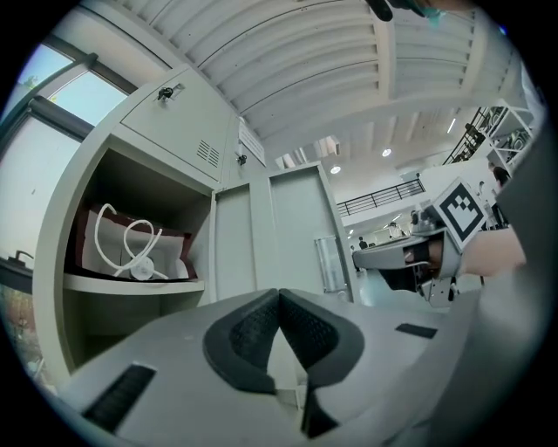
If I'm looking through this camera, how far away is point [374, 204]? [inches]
It's 227.2 in away.
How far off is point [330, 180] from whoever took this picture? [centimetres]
It's about 647.5 cm away.
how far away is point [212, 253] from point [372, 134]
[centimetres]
~693.5 cm
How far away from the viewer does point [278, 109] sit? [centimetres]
The depth is 132.8 cm.
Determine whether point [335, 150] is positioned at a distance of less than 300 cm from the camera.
no
